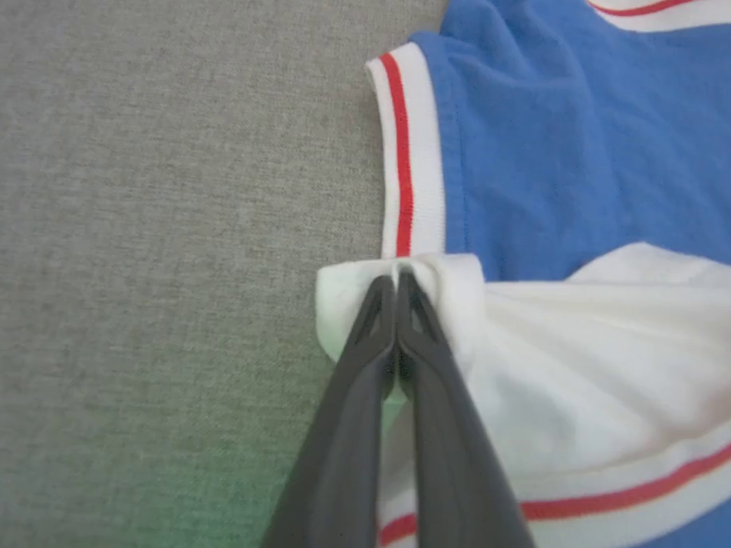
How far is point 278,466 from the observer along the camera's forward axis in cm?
9.3

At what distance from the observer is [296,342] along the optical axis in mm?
101

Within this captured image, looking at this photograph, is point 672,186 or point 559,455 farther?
point 672,186

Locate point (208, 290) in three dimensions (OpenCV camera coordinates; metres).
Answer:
(-0.043, 0.004, 0.104)

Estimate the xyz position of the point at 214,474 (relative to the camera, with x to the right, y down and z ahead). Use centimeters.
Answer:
(-3.6, 4.8, 9.2)

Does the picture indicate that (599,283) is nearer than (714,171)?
Yes

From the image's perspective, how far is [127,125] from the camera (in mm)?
119

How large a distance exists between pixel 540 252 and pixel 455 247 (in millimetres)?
25

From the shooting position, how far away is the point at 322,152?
118 millimetres

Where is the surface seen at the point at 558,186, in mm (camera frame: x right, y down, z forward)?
(60, -27, 113)

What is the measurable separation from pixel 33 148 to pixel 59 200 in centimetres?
2.3

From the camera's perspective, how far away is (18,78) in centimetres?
12.5

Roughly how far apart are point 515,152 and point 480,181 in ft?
0.051

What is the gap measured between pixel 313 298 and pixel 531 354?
0.060 metres

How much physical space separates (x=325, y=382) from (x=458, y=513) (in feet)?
0.169

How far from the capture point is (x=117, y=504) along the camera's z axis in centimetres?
8.9

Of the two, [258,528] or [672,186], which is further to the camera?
[672,186]

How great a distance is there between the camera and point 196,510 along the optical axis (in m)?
0.090

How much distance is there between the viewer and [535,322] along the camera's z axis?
0.328 feet

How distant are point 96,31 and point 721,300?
0.228 metres

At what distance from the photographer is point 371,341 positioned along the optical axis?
0.264 feet
